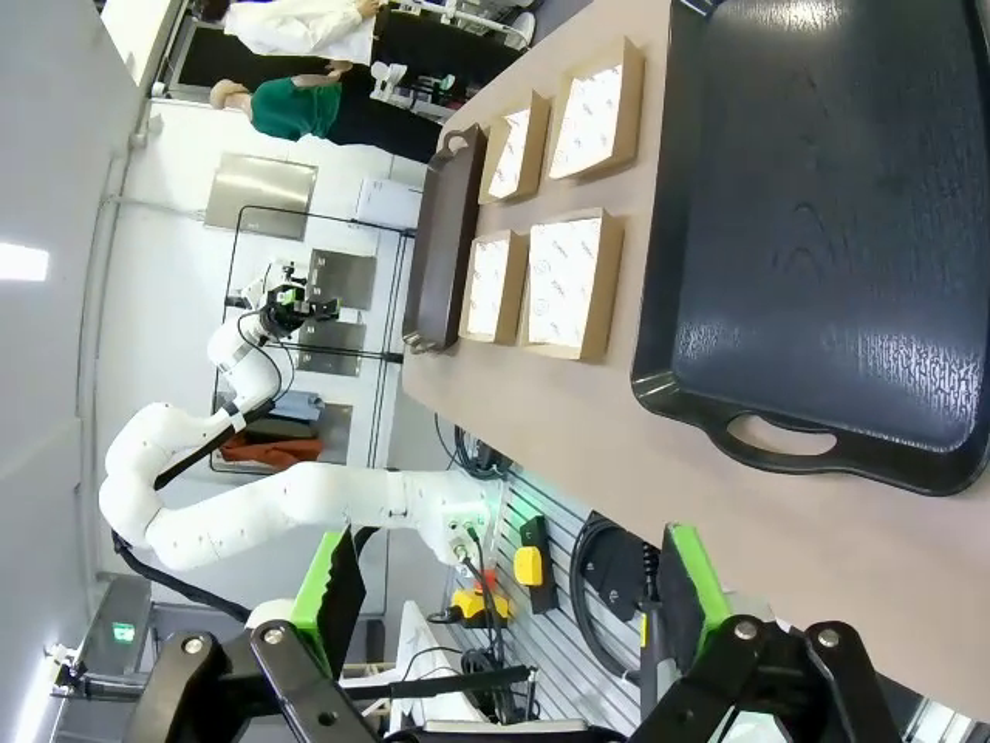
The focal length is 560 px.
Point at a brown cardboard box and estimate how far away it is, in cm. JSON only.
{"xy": [497, 267], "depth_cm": 72.3}
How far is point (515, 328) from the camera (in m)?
0.70
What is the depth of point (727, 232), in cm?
37.9
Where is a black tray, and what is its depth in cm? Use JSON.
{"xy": [449, 209], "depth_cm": 93.7}
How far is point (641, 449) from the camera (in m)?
0.46
